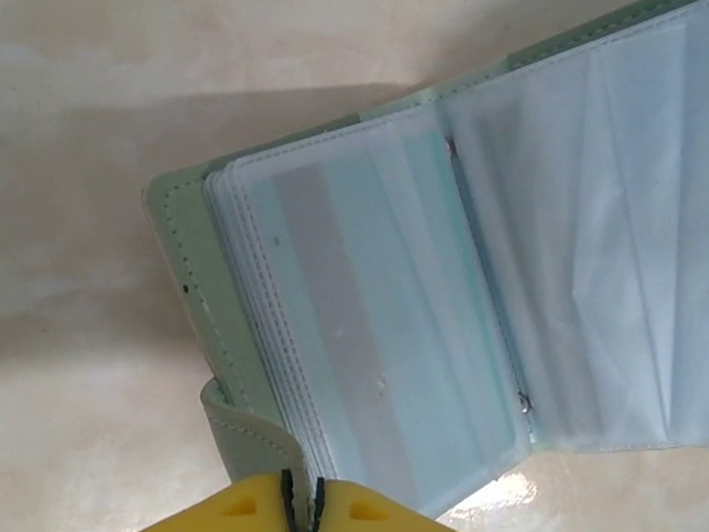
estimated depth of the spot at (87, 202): 5 in
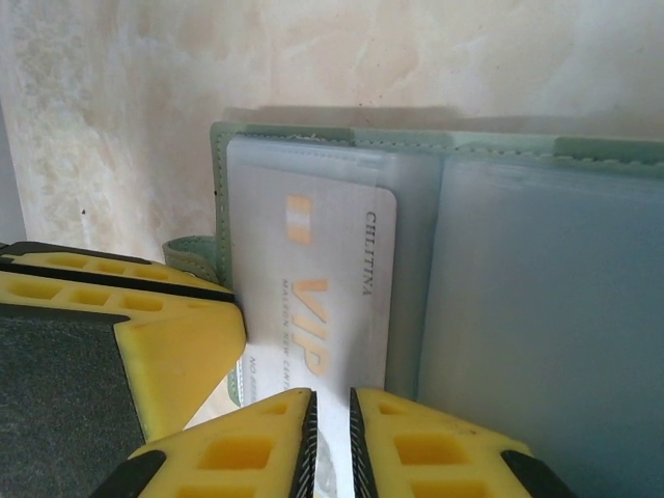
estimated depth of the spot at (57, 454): 4 in
